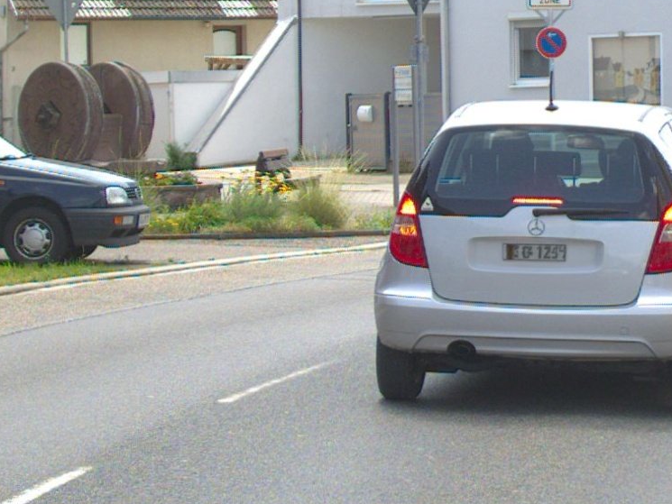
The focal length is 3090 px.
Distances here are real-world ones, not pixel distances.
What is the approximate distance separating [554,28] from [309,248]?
27614mm

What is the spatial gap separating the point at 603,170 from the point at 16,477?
3880 mm

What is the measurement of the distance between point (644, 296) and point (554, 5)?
4257cm

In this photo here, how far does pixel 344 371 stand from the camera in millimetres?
17718

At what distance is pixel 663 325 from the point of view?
597 inches

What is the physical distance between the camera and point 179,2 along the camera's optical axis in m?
77.5

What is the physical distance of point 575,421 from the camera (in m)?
15.3

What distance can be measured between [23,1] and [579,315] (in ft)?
207

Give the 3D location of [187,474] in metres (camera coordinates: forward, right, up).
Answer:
(12.93, -0.62, -0.92)

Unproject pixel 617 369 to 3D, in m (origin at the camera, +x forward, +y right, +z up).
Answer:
(15.44, 1.40, -0.58)

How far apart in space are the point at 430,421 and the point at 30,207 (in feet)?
41.5

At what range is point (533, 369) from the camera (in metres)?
15.6

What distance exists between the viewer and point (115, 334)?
66.0ft

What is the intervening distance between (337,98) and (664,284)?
5598 cm

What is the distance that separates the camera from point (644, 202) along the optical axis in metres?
15.3

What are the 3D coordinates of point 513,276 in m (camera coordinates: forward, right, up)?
(15.15, 0.87, -0.12)

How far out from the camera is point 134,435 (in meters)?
14.4

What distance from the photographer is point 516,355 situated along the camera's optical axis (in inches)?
602
